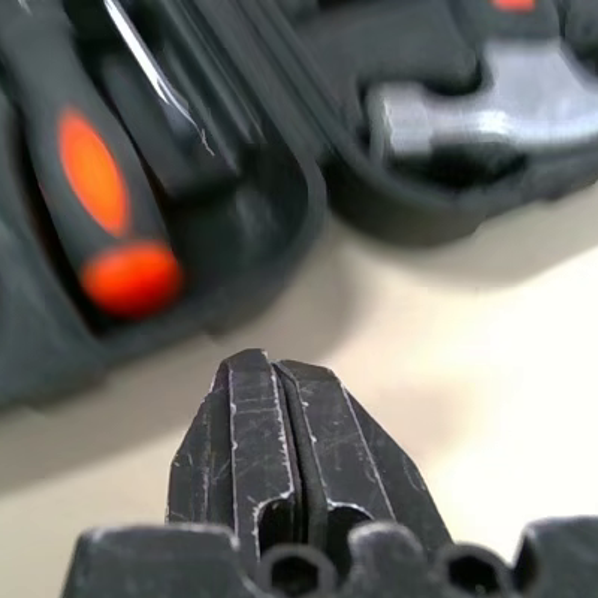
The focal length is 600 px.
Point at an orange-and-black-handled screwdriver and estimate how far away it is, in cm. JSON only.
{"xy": [94, 187], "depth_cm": 13.8}
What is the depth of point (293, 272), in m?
0.14
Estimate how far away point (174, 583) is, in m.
0.05
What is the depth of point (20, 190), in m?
0.14
